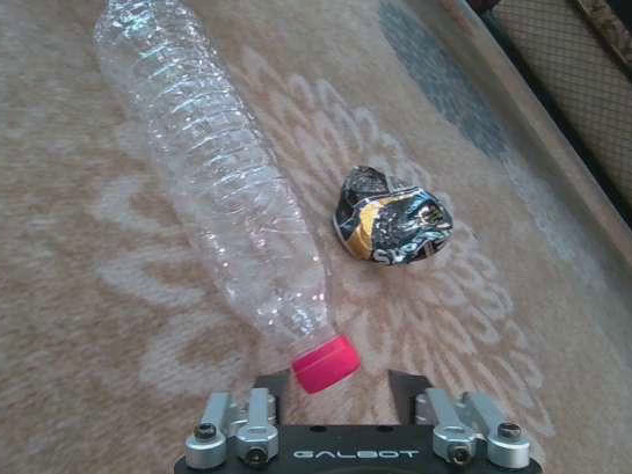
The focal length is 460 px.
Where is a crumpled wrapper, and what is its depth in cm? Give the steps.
Position in the image: (393, 217)
Opposite edges: (338, 202), (442, 244)
Apparent size = √((442 − 338)² + (244 − 202)²) = 112 px
Real size ≈ 8.6 cm
Depth = focal length × real size ÷ apparent size = 460 × 8.6 ÷ 112 = 35.3 cm
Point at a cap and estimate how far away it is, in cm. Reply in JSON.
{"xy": [326, 363], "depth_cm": 20.2}
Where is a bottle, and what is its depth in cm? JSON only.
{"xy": [213, 175], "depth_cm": 21.4}
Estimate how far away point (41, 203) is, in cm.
19.9
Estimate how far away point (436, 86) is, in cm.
78.0
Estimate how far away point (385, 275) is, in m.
0.362
